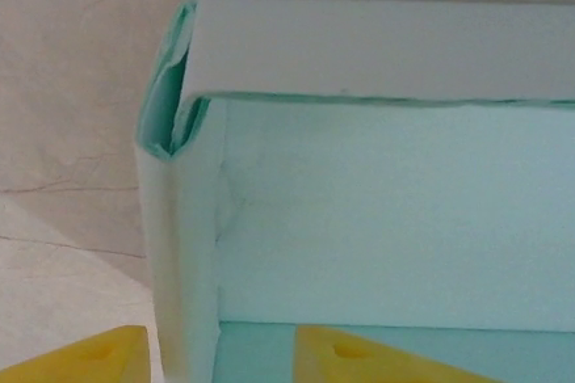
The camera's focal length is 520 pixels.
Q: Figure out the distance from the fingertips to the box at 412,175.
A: 58 mm
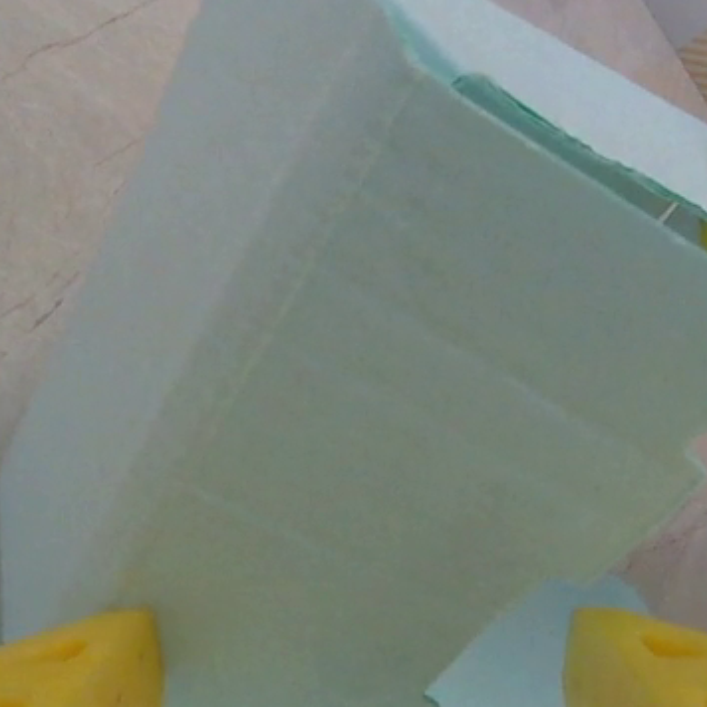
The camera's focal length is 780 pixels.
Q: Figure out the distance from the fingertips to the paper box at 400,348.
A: 41 mm
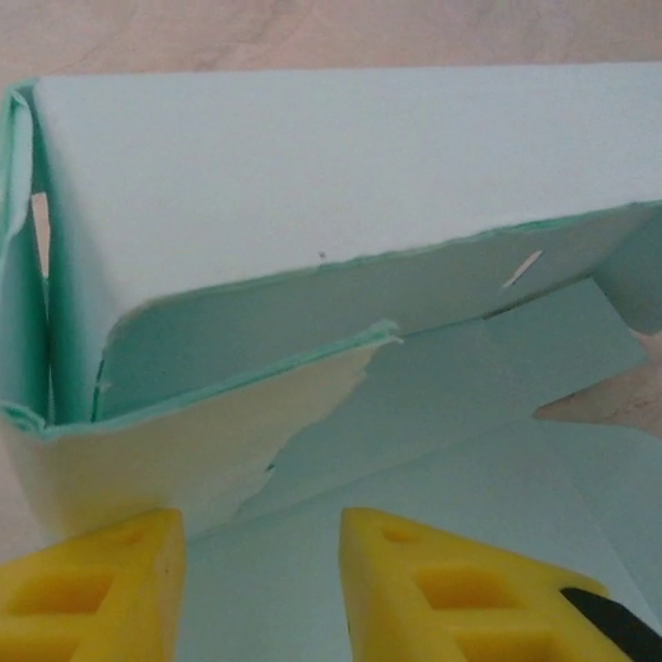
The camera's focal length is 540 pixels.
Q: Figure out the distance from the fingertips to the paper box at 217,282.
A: 56 mm
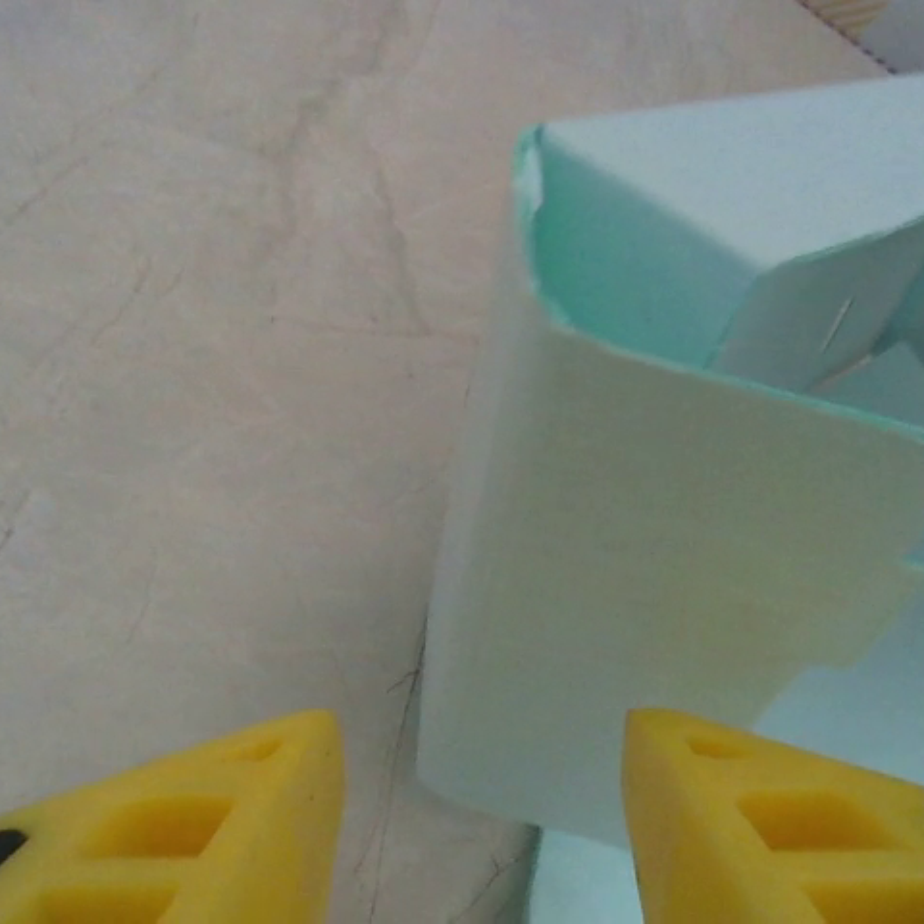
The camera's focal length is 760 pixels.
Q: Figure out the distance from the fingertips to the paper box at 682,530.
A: 37 mm
